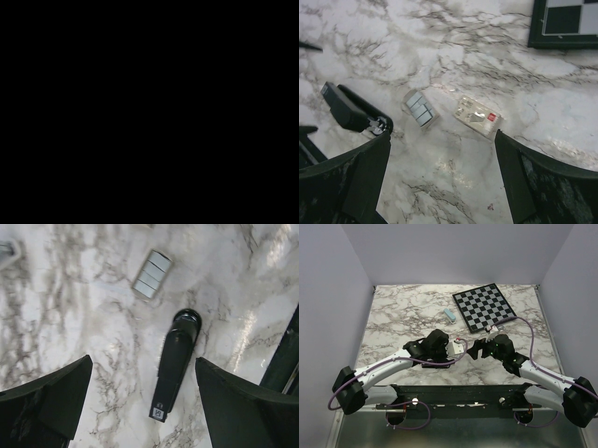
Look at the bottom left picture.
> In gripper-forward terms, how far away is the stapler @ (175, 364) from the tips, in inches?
approx. 0.6 in
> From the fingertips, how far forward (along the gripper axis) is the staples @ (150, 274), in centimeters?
approx. 11.9 cm
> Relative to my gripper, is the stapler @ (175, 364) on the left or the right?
right
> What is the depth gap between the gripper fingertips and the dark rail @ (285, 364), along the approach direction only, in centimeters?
approx. 3.1 cm
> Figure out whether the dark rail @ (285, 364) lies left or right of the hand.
right
